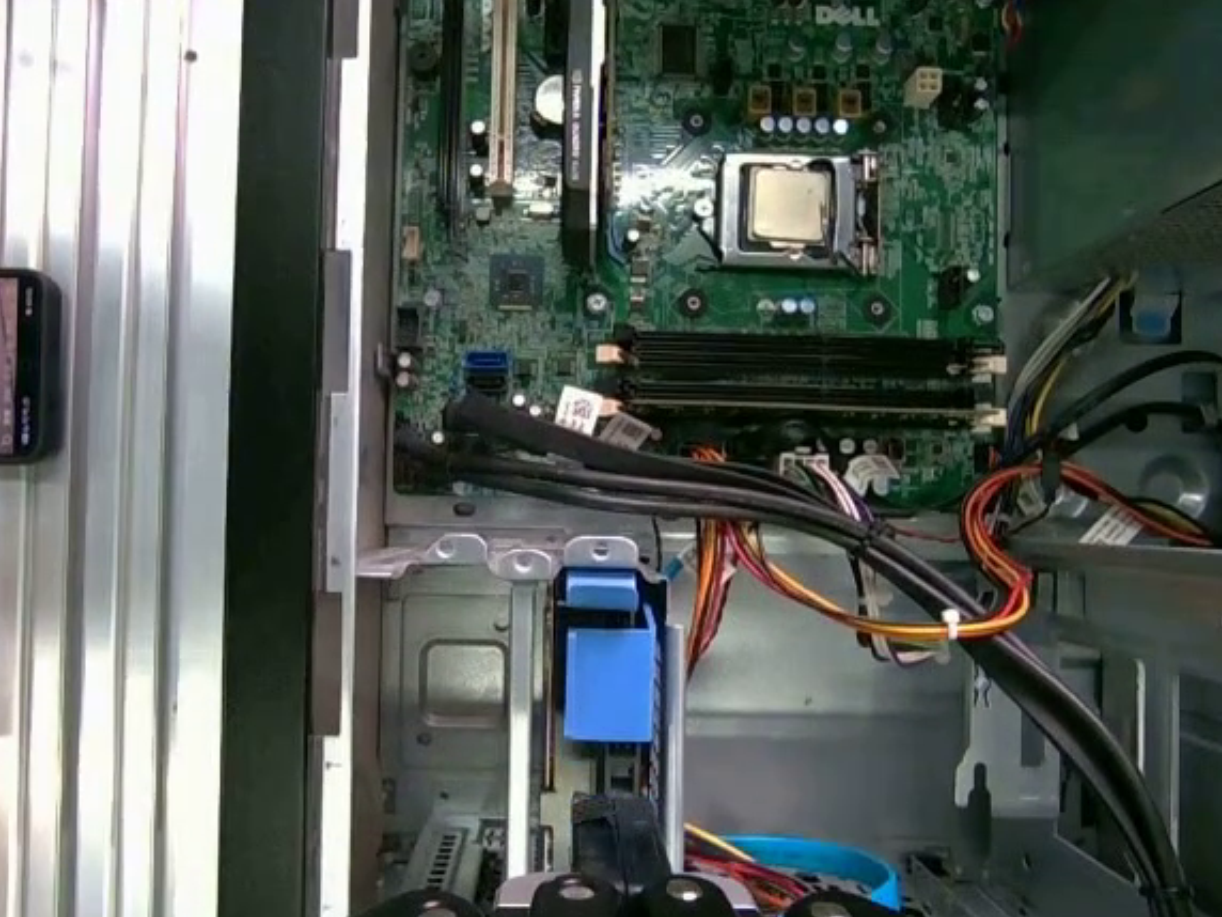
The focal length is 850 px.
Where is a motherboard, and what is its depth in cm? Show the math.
Position in the image: (699, 219)
Edge pixels: (400, 241), (998, 241)
Apparent size = 998 - 400 = 598 px
Actual size ~ 24.3 cm
Distance = focal length * actual size / apparent size = 850 * 24.3 / 598 = 34.5 cm
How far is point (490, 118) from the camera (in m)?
0.34
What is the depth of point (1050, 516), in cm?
32.9
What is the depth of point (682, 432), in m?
0.33
